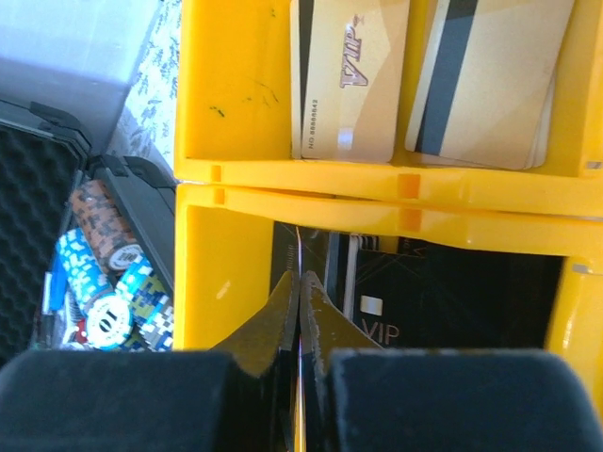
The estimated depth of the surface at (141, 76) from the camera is 36.2 centimeters.
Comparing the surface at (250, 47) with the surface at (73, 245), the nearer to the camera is the surface at (250, 47).
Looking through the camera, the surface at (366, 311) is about 20.3 centimeters away.
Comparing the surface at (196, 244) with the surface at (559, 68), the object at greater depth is the surface at (196, 244).
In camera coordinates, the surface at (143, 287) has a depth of 26.5 centimeters.
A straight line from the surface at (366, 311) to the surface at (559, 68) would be 13.0 centimeters long.
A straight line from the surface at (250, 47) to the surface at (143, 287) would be 16.3 centimeters long.
